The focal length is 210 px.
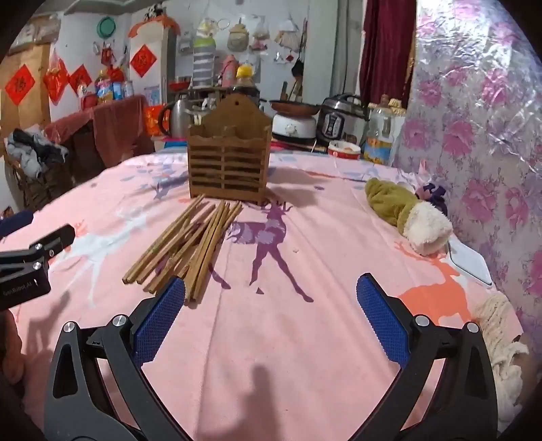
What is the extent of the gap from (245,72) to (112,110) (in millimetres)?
1674

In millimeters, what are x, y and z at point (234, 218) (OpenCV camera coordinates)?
(-58, 2, 321)

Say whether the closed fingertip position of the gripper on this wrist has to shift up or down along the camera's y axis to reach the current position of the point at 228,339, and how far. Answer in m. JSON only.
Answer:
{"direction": "down", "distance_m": 0.066}

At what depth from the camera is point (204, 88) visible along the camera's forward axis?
5.884 ft

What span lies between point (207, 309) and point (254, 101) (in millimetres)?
391

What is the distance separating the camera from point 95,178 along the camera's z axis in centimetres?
45.8

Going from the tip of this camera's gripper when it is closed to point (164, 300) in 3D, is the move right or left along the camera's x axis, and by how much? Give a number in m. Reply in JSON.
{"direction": "left", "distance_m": 0.051}

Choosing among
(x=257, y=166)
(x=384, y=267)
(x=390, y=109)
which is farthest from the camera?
(x=390, y=109)

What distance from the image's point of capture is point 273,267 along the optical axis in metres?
0.234

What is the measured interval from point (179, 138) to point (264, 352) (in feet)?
3.726

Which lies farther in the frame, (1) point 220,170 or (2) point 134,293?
(1) point 220,170

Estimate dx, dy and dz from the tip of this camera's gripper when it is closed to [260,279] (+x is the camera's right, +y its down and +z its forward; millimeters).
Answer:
(-13, 30, 88)

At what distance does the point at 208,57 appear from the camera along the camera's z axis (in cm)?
163.4

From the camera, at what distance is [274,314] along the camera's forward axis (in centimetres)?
17.8

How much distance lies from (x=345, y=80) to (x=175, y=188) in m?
2.234

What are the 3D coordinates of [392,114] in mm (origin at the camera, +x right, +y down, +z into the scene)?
(453, -383, 615)

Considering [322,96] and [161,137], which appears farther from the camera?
[322,96]

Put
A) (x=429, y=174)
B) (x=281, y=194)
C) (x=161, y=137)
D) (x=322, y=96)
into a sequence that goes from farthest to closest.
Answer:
(x=322, y=96)
(x=161, y=137)
(x=429, y=174)
(x=281, y=194)

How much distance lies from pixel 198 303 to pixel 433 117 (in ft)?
2.396

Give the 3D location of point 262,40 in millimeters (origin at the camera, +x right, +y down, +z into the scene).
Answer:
(-109, -2012, 1742)

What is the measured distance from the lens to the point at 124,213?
11.98 inches

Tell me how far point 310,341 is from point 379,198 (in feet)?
0.943

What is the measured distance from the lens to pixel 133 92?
1490 millimetres

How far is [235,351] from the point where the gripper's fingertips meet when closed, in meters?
0.079

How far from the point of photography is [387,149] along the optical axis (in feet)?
2.126

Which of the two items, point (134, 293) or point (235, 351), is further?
point (134, 293)

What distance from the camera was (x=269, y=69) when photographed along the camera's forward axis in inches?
77.73
